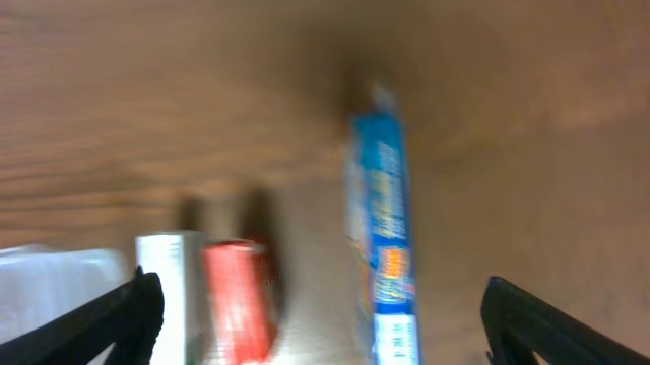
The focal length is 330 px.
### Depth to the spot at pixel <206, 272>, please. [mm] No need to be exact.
~291 mm

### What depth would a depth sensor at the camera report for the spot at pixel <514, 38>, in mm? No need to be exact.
~310 mm

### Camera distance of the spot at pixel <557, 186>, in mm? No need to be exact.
~299 mm

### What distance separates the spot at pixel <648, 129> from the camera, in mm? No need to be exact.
~303 mm

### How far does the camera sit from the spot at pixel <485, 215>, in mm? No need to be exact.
~297 mm

